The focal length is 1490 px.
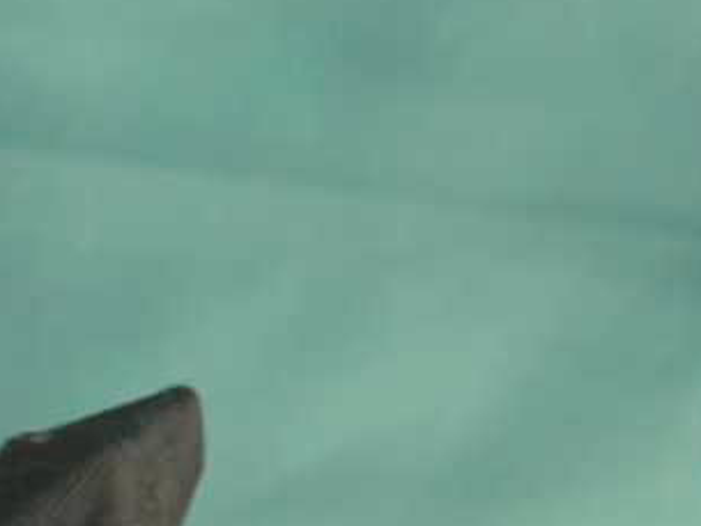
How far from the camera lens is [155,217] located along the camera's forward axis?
0.41 meters

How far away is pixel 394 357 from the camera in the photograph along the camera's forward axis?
41.2 centimetres

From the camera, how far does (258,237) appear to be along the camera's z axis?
0.41 m

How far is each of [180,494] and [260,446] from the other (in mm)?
276

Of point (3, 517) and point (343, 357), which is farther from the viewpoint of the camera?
point (343, 357)

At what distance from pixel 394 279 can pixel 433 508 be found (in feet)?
0.23

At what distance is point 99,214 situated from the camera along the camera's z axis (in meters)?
0.41

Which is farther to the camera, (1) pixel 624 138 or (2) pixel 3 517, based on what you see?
(1) pixel 624 138

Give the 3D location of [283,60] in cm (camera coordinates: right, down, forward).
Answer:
(-1.7, -5.2, 38.9)

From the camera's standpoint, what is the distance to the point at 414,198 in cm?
39.8

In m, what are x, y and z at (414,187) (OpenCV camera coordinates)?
(0.017, -0.020, 0.397)

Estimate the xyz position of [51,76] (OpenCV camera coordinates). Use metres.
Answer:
(-0.076, -0.048, 0.396)

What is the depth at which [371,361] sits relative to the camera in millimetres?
413

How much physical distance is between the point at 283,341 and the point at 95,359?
5.3cm

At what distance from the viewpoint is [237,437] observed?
42.3 centimetres

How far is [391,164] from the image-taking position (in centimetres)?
39.5

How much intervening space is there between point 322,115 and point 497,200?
0.167 feet

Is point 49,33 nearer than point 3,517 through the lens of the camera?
No

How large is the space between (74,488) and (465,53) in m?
0.28

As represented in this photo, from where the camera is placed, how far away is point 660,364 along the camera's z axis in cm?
40.6

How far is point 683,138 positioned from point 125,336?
160 millimetres
